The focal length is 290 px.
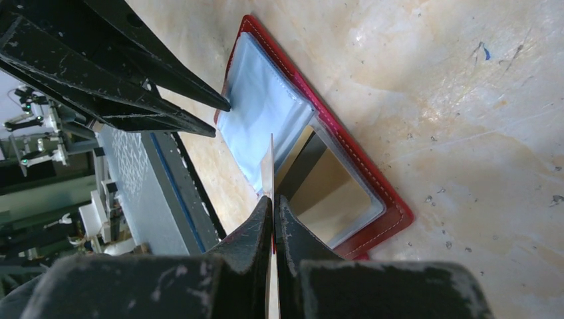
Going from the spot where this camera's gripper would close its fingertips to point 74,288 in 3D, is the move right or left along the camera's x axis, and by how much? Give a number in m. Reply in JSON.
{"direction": "left", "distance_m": 0.019}

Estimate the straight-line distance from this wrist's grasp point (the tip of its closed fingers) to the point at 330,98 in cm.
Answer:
6.2

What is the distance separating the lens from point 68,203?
4737 mm

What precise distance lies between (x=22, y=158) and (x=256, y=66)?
4019 mm

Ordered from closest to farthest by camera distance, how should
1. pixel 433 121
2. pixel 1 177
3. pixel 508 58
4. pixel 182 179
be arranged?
pixel 508 58, pixel 433 121, pixel 182 179, pixel 1 177

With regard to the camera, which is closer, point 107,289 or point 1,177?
point 107,289

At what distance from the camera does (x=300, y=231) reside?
0.10 meters

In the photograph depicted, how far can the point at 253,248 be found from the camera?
8.0 cm

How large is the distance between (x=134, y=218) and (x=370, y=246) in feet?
2.23

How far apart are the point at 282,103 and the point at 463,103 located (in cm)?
9.3

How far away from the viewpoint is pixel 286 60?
0.17 metres

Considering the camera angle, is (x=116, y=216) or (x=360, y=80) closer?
(x=360, y=80)

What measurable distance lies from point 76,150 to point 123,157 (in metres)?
3.34

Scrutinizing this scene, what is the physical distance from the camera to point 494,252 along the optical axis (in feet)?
0.36

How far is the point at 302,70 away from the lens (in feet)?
0.54

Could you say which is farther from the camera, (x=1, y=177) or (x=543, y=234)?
(x=1, y=177)

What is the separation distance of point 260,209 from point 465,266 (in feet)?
0.30

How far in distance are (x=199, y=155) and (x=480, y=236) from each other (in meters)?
0.27

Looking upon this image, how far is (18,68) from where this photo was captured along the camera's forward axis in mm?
156

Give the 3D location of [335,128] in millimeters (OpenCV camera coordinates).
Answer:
(28, -17, 150)

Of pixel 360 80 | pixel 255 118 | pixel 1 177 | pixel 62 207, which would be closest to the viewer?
pixel 360 80

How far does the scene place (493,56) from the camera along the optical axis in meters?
0.10

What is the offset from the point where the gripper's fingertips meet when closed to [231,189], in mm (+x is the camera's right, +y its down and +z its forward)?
(-45, 6, 125)

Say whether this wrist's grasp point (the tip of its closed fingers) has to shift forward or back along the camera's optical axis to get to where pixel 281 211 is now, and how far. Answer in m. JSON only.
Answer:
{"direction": "back", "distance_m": 0.033}

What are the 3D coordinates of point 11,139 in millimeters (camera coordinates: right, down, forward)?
(-2766, -228, 2905)

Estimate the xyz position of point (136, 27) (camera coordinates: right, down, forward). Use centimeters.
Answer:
(-9.1, -8.3, 17.7)

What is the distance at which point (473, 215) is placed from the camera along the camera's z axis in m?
0.11
